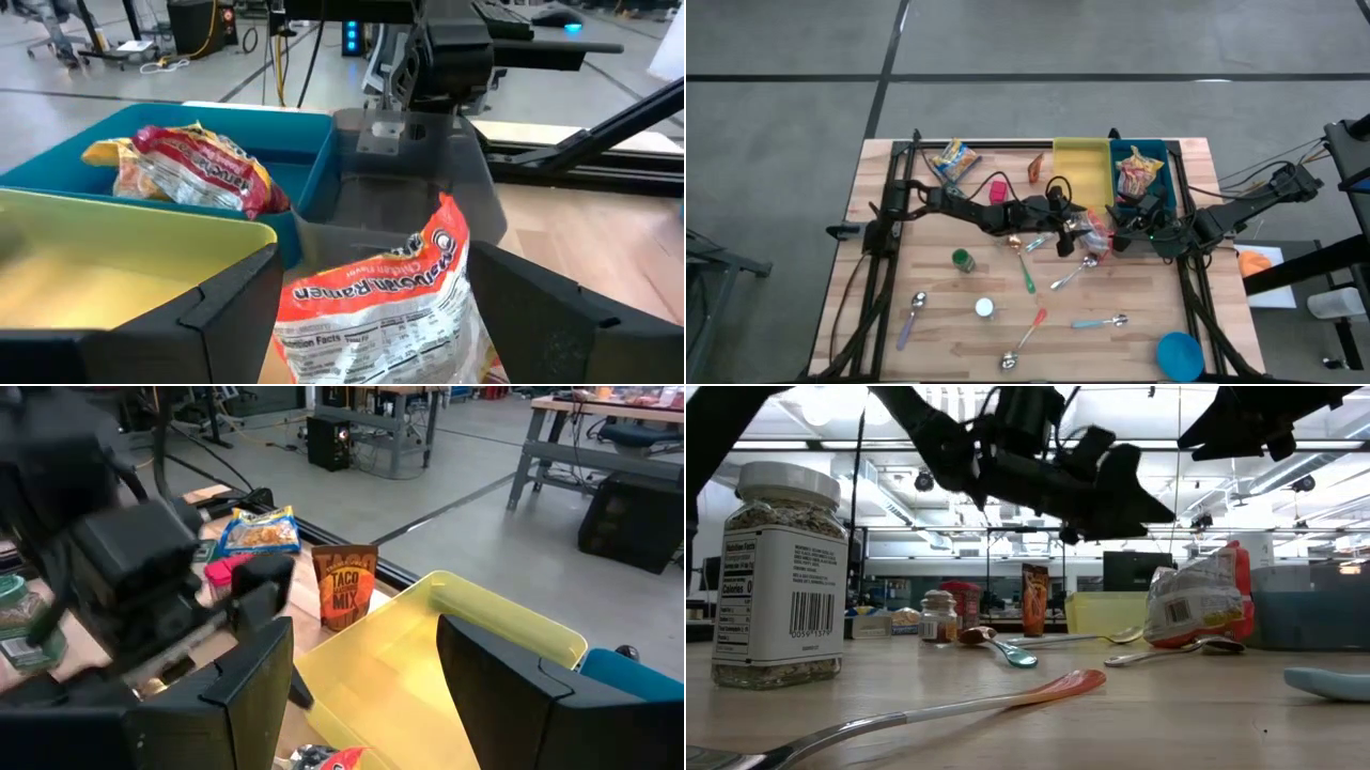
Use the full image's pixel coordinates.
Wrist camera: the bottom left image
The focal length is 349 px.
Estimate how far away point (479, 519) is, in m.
2.721
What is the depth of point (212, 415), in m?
4.510
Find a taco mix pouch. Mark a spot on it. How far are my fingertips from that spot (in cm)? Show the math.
Where the fingertips would meet: pixel (373, 634), depth ≈ 10.9 cm
Taco mix pouch: pixel (344, 584), depth ≈ 42.2 cm
Forward = object depth - fingertip depth = 42.2 - 10.9 = 31.3 cm
Right of the fingertips ≈ -0.5 cm
Down from the fingertips ≈ -0.8 cm
Straight-line distance = √(forward² + right² + down²) = √(31.3² + (-0.5)² + (-0.8)²) = 31.3 cm
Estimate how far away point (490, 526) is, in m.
2.637
